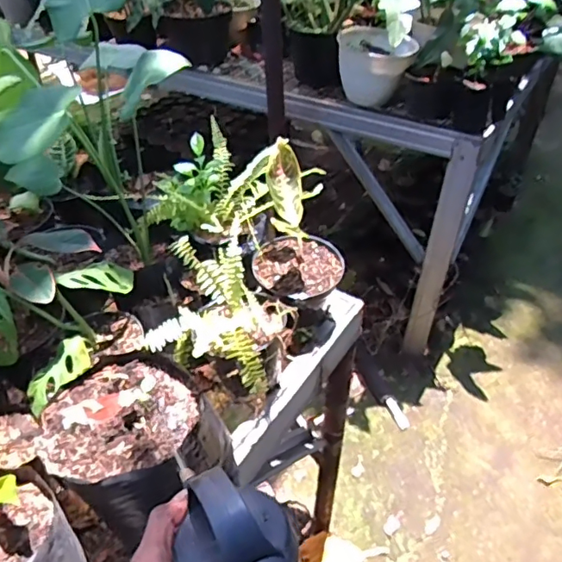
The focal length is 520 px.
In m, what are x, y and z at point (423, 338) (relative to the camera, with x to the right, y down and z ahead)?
(0.484, 0.195, 1.764)

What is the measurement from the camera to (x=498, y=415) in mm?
1646

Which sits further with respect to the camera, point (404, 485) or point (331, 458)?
point (404, 485)

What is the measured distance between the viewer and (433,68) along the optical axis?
1.272m

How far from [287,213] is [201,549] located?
0.509 metres

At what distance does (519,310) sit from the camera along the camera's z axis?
6.378ft

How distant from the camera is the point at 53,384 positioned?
0.614 metres

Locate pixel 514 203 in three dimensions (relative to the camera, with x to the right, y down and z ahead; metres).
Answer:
(1.066, -0.353, 2.376)

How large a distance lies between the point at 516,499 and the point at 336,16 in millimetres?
1399

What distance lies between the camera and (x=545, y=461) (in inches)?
61.35

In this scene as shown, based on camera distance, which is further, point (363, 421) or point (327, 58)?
point (363, 421)

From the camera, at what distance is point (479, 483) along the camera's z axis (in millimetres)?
1494

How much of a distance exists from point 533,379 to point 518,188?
3.286ft

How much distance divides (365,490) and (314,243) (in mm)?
943

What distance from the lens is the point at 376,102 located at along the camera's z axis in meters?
1.322

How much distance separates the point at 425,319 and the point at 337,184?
3.400 feet

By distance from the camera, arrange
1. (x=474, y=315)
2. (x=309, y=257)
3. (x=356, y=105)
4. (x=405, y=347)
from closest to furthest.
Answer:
(x=309, y=257)
(x=356, y=105)
(x=405, y=347)
(x=474, y=315)

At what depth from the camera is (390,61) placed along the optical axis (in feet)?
4.206

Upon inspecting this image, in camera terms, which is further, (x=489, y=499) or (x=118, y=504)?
(x=489, y=499)

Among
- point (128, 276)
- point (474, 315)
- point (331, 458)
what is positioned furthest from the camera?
point (474, 315)

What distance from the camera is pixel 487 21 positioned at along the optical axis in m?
1.190

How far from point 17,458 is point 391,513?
111.8cm

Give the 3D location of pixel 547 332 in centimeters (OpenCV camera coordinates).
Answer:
(98.2, 18.9, 191.4)
